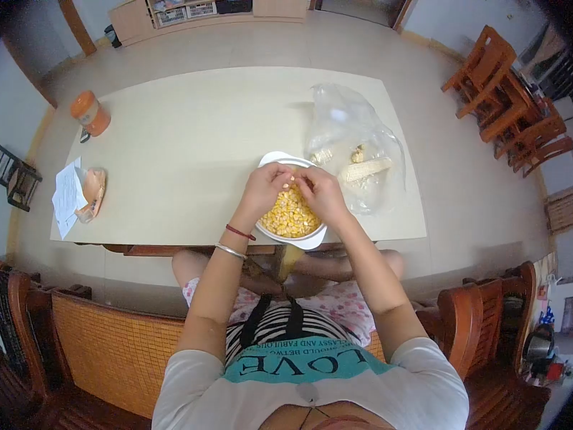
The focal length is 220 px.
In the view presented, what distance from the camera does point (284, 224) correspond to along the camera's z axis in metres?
0.438

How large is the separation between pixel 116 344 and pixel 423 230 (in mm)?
1080

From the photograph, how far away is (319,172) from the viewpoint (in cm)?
38.4

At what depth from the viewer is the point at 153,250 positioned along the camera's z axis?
58.1 cm

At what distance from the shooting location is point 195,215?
53.6 cm

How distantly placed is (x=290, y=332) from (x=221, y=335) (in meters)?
0.118

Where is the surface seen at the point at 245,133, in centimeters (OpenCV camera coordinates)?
(-10.9, -21.8, 55.1)

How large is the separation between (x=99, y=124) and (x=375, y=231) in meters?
0.919

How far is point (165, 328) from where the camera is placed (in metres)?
0.570

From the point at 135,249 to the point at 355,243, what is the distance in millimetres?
647

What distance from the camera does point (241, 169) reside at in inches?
21.81

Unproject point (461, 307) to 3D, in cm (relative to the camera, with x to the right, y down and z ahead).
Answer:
(50.9, 25.8, 43.9)

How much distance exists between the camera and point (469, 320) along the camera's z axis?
1.361 ft

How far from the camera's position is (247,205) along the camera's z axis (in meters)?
0.370

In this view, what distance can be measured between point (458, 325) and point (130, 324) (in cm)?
103.5

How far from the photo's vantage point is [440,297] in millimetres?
508

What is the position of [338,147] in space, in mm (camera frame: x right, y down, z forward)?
(139, -180, 554)
